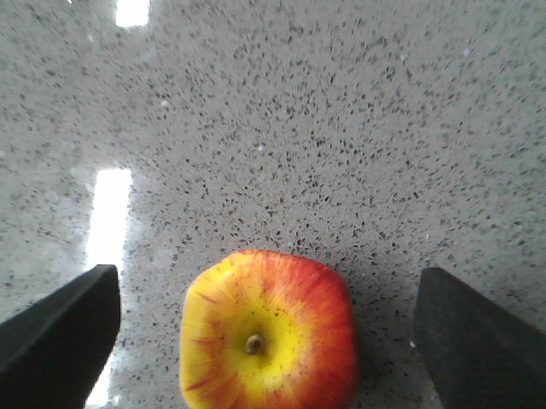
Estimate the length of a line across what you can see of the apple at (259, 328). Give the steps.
Physical size ~ 5.9 cm
Edges: (181, 328), (354, 328)
Size in pixels = 354 - 181 = 173 px
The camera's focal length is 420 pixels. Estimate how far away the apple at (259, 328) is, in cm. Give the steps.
Distance from the camera = focal length * physical size / size in pixels = 420 * 5.9 / 173 = 14.3 cm
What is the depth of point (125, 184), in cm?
23.2
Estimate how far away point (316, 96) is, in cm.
23.2
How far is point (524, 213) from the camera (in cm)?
20.4
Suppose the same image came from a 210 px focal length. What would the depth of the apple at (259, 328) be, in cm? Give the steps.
Distance from the camera = focal length * physical size / size in pixels = 210 * 5.9 / 173 = 7.2 cm
